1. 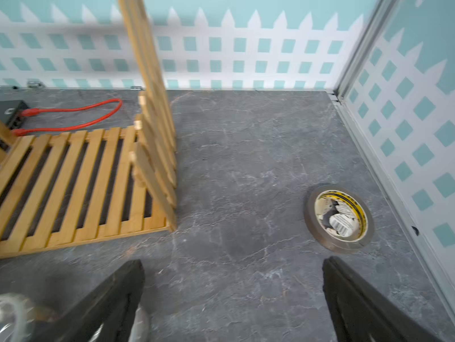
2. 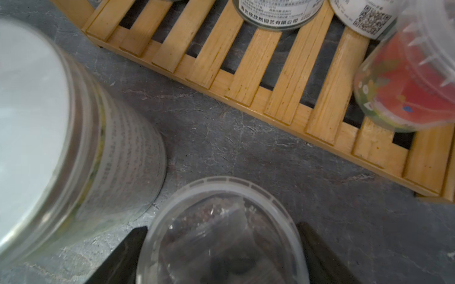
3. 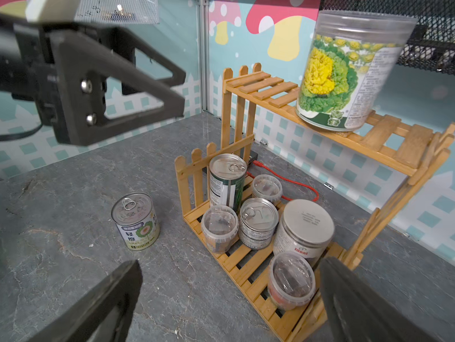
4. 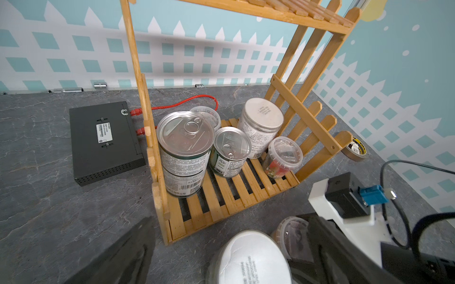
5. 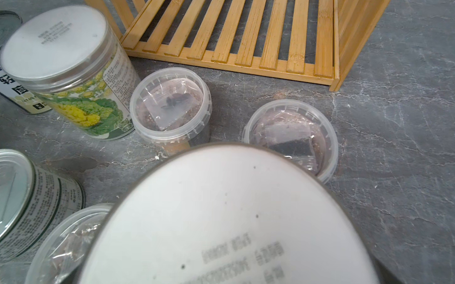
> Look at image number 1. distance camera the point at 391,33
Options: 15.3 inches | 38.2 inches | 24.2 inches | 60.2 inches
15.3 inches
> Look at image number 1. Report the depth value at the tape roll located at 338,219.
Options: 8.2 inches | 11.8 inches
11.8 inches
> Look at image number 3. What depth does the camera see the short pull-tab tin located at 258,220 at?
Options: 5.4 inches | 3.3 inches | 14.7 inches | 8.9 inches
14.7 inches
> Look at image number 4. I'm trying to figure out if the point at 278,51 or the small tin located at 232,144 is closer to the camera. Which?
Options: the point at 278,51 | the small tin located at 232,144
the small tin located at 232,144
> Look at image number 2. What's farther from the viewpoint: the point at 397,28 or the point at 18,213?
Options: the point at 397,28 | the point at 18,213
the point at 397,28
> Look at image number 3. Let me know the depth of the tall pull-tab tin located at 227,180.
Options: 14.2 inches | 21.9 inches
14.2 inches
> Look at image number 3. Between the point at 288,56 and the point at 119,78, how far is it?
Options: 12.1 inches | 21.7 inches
21.7 inches
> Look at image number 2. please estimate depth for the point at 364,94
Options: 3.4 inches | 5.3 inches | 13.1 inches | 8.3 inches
5.3 inches
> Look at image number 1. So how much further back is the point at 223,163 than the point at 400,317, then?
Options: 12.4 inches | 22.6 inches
12.4 inches
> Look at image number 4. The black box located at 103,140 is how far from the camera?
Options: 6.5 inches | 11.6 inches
11.6 inches
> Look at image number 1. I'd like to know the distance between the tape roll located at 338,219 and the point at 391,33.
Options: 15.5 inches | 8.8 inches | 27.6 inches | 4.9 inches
15.5 inches
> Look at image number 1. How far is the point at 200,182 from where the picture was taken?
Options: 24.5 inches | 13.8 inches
13.8 inches
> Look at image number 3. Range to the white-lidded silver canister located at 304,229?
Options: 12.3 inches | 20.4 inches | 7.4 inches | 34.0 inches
12.3 inches
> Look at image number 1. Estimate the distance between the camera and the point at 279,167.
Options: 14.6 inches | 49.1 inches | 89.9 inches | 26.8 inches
14.6 inches
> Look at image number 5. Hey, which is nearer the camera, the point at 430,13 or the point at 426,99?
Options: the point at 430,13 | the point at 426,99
the point at 426,99
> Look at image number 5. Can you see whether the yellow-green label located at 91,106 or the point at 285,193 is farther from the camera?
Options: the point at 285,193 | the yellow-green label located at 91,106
the yellow-green label located at 91,106
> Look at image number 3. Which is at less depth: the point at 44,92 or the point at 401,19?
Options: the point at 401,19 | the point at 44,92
the point at 44,92
